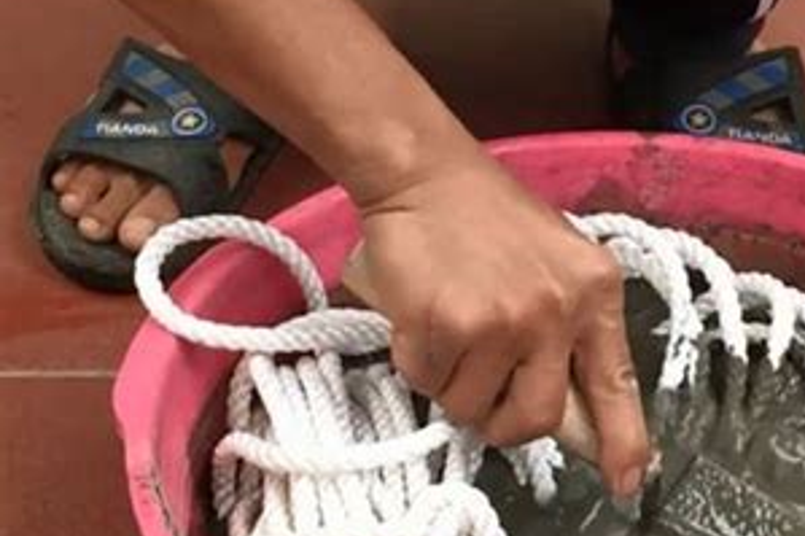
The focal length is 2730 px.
depth at the black sandal at 149,152: 141.6 centimetres
the spot at 520,278 camera distance: 100.4 centimetres
closer to viewer the spot at 564,74 vs the spot at 380,521: the spot at 380,521
the coiled white rope at 405,488 observed depth: 115.8 centimetres
the spot at 407,278 depth value: 101.2 centimetres
